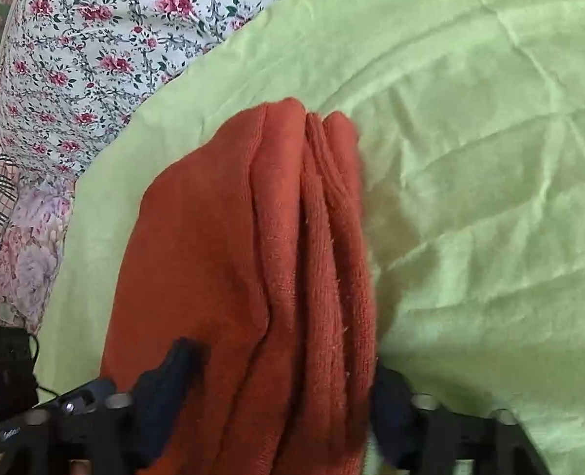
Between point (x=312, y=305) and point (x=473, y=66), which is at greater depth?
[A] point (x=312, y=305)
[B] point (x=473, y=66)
B
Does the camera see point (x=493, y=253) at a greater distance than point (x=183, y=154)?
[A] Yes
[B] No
B
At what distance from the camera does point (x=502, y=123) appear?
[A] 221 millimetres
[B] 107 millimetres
B
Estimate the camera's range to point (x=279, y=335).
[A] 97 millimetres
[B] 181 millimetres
A
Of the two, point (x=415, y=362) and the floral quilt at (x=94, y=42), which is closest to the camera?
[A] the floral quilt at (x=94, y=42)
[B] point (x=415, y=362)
B
